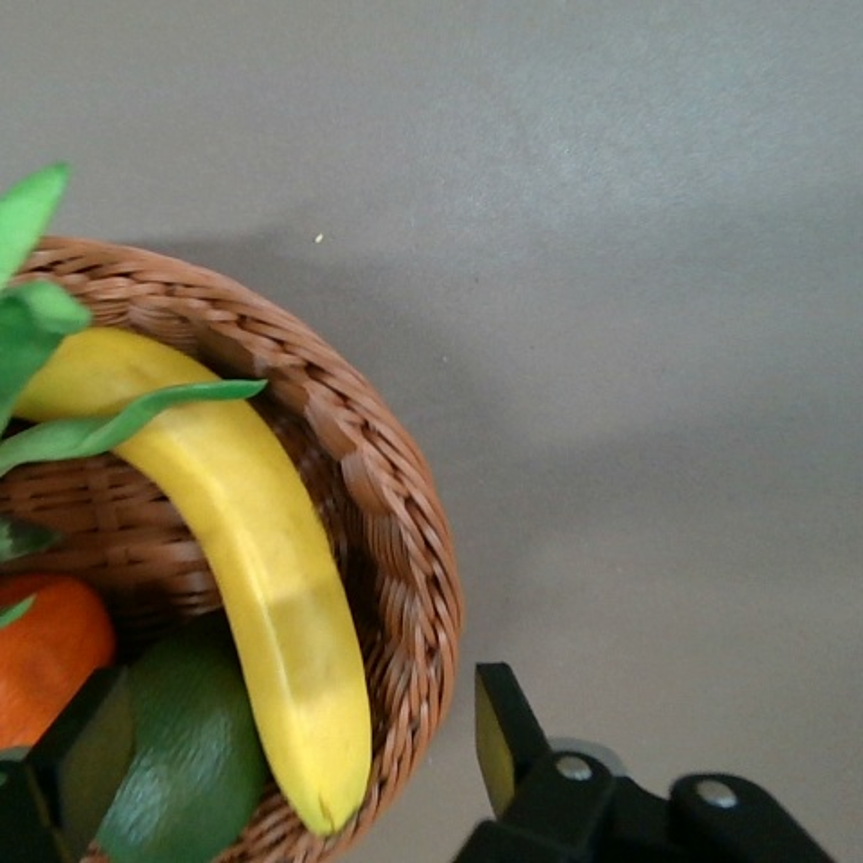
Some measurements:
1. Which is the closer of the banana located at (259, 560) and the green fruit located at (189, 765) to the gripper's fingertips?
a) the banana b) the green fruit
a)
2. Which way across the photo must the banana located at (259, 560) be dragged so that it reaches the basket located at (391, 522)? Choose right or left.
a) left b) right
b)
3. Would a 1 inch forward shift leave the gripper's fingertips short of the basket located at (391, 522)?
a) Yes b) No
a)
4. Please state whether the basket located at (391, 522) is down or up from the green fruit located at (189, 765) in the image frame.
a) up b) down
a)
